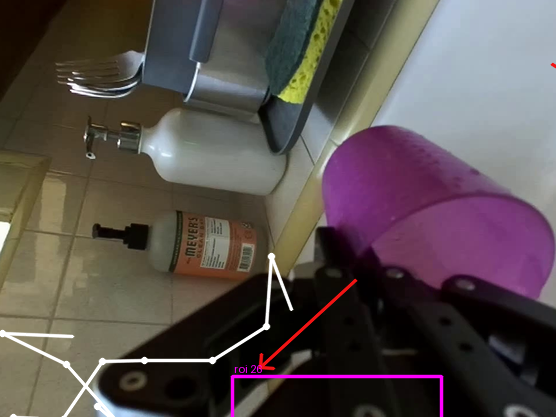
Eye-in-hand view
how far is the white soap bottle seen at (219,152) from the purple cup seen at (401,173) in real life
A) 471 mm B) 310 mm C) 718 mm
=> B)
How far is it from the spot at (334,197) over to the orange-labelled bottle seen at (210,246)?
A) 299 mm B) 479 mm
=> A)
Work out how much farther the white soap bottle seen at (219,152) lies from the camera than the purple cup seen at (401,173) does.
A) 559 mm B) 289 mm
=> B)
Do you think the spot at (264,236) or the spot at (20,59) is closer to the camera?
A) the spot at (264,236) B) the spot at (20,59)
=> A)
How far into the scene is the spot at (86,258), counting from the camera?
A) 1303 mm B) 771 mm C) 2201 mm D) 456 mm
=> D)
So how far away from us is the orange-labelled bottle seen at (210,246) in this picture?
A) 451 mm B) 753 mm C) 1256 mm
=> A)
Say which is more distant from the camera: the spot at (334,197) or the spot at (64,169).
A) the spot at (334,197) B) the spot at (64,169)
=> B)
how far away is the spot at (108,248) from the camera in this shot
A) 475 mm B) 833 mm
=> A)
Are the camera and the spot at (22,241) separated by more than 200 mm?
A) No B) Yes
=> B)
